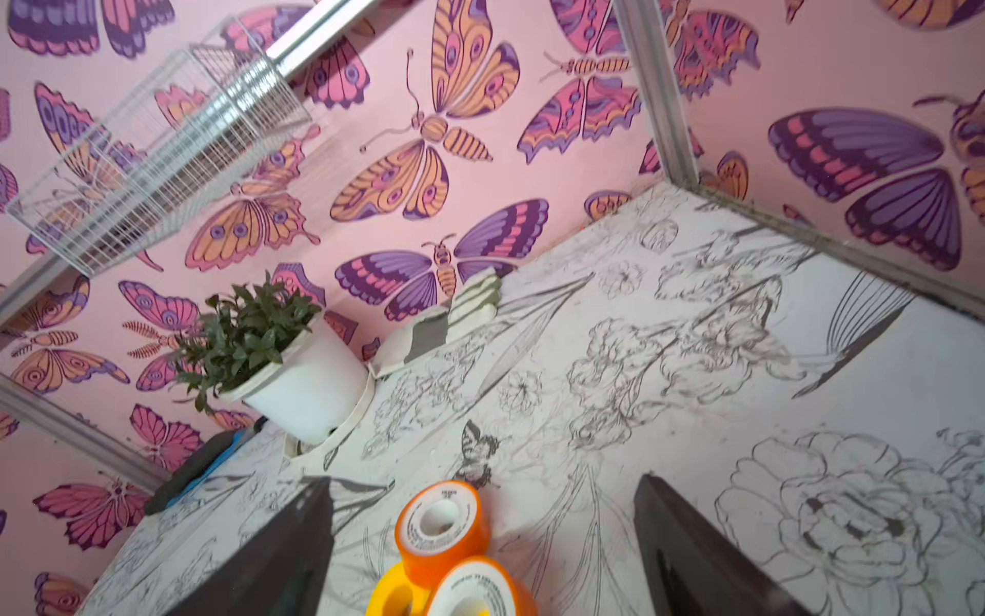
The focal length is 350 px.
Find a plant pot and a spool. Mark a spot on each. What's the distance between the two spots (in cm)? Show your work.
Plant pot: at (306, 392), depth ≈ 46.9 cm
Spool: at (459, 531), depth ≈ 26.0 cm
Offset across the image ≈ 22.8 cm
Depth offset = 46.9 - 26.0 = 20.9 cm
Total distance = √(offset across the image² + depth offset²) = √(22.8² + 20.9²) = 30.9 cm
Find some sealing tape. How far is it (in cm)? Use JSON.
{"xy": [391, 593], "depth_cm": 26.7}
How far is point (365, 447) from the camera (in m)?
0.453
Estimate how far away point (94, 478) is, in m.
0.702
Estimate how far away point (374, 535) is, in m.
0.345
